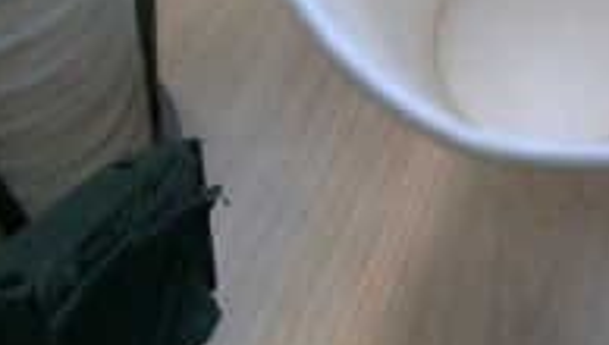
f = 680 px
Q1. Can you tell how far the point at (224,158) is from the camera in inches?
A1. 10.3

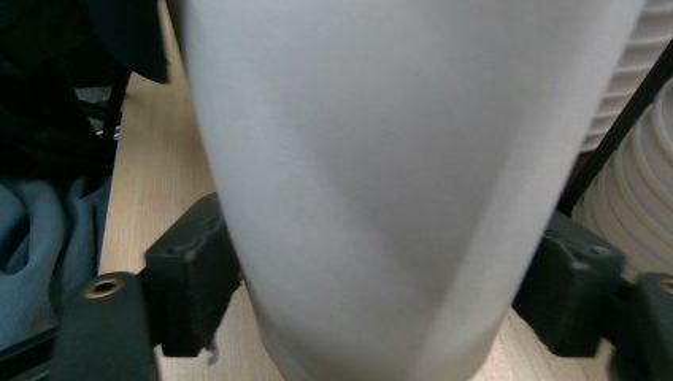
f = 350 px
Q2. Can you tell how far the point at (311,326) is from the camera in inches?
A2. 2.5

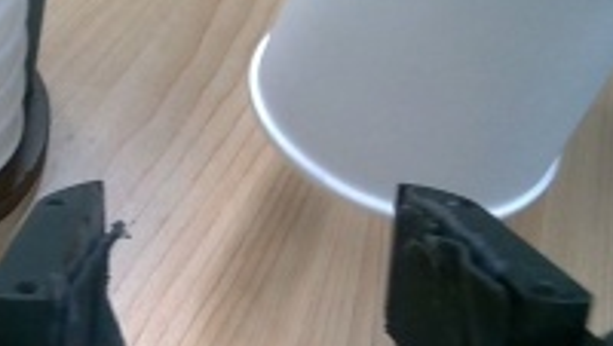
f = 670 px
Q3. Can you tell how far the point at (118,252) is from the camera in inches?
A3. 8.3

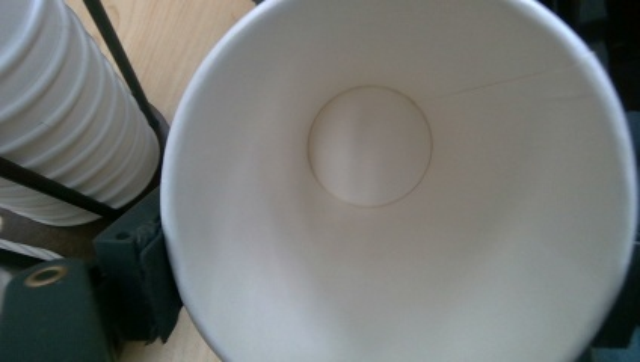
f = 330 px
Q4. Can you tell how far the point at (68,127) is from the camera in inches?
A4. 5.3

